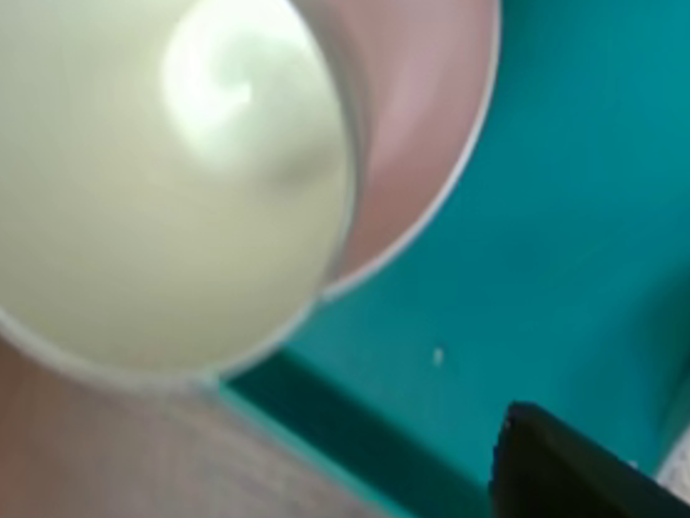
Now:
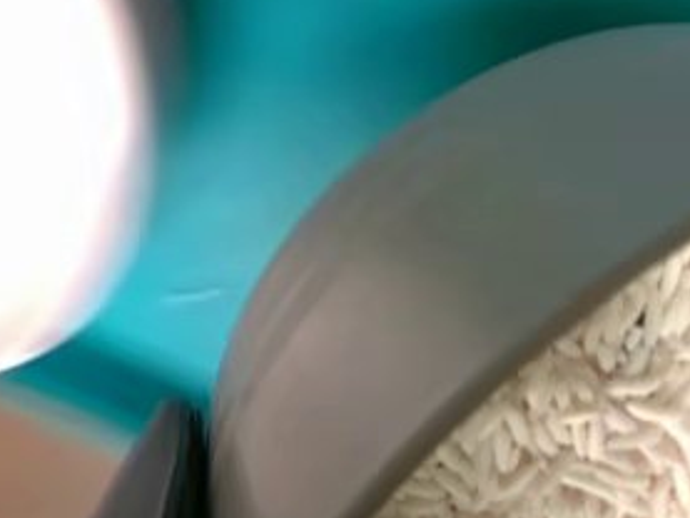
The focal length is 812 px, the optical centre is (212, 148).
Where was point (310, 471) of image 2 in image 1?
moved
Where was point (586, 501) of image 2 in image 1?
out of view
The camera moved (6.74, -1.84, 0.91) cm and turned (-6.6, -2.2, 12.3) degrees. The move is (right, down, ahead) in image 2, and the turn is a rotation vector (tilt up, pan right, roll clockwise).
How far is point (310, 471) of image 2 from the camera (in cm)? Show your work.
In image 1: it moved, so can't triangulate
Depth ~ 6.3 cm
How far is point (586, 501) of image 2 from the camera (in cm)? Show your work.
In image 1: out of view, so can't triangulate
Depth ~ 11.1 cm
